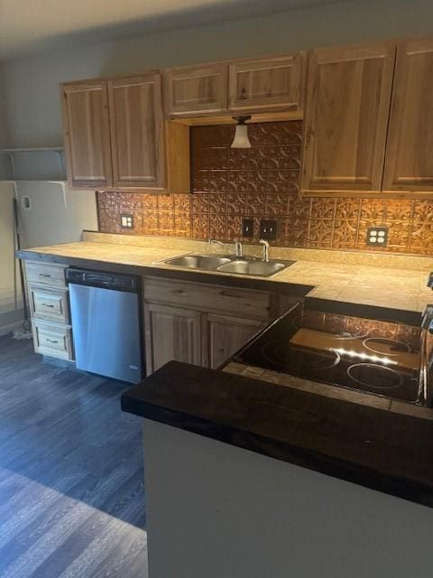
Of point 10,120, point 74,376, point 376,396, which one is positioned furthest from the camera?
point 10,120

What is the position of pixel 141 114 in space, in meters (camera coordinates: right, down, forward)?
(-0.49, -1.13, 2.65)

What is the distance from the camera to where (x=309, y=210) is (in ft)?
8.68

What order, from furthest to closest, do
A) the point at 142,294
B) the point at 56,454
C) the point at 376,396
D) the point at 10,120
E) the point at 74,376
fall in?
1. the point at 10,120
2. the point at 74,376
3. the point at 142,294
4. the point at 56,454
5. the point at 376,396

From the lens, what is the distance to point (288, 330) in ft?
4.38

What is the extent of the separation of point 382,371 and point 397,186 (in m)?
1.39

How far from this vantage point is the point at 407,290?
1996 millimetres

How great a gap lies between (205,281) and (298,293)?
546 mm

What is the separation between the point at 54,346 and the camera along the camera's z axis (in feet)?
10.3

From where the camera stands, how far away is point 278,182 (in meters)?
2.70

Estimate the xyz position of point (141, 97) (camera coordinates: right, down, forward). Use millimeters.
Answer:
(-481, -1223, 2623)

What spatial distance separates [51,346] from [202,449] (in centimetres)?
269

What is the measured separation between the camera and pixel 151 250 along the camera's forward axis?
10.1ft

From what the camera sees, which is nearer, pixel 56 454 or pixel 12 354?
pixel 56 454

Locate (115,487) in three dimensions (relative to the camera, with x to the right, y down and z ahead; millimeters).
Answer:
(-481, 946, 1965)

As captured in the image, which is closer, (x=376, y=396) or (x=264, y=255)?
(x=376, y=396)

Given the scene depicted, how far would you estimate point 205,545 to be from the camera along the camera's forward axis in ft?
2.66

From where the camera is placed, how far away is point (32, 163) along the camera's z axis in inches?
146

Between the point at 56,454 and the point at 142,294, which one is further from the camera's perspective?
the point at 142,294

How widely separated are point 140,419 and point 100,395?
447 mm

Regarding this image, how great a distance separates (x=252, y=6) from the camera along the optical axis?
238 centimetres

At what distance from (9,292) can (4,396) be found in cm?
139

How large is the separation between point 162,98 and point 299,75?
87 cm
